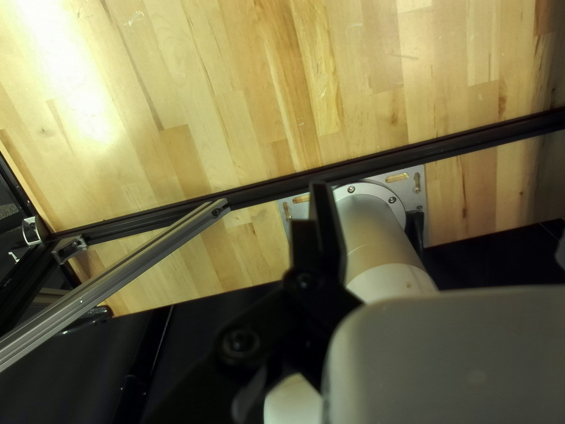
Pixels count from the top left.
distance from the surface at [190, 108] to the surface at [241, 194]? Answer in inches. ~4.6 inches
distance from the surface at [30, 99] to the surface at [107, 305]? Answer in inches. ~11.6 inches
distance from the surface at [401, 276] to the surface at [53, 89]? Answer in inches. ~16.0 inches
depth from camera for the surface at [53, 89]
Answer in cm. ~44.4 centimetres
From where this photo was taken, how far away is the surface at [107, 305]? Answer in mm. ~594 millimetres
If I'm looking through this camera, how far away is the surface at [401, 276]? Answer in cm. ~36.6 centimetres
